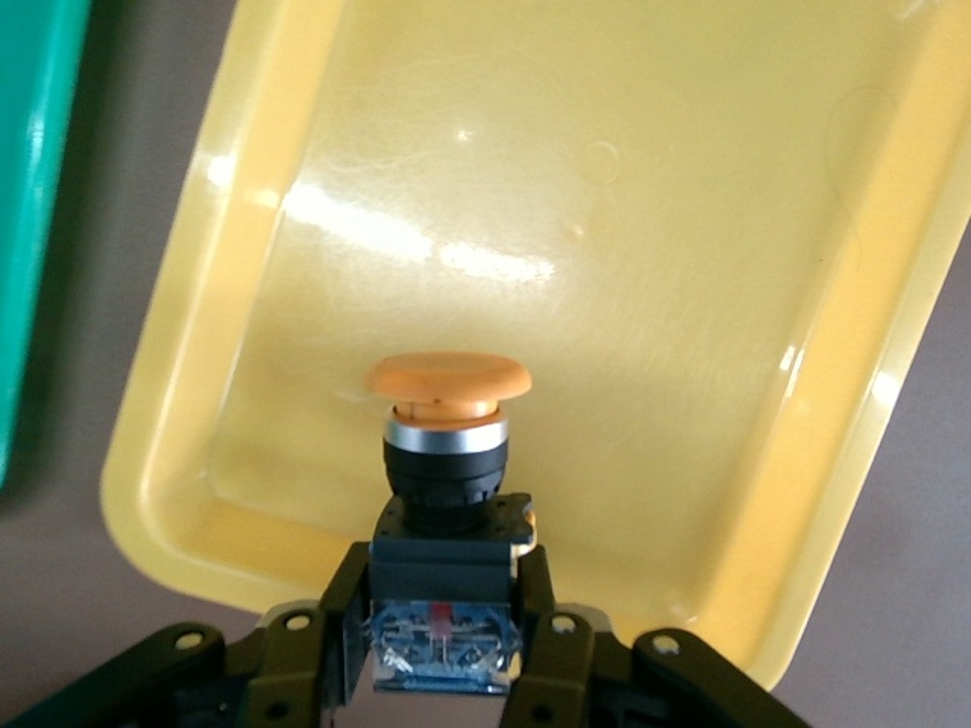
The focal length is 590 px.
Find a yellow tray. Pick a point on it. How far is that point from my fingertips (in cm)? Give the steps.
Where the fingertips would meet: pixel (450, 580), depth ~ 16.4 cm
Yellow tray: pixel (692, 208), depth ~ 23.1 cm
Forward = object depth - fingertip depth = 23.1 - 16.4 = 6.7 cm
Right of the fingertips ~ 9.1 cm
Down from the fingertips ~ -12.2 cm
Straight-line distance = sqrt(forward**2 + right**2 + down**2) = sqrt(6.7**2 + 9.1**2 + (-12.2)**2) = 16.6 cm
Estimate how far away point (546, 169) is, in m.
0.224
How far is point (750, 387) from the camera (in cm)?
24.3
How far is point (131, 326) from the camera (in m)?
0.218
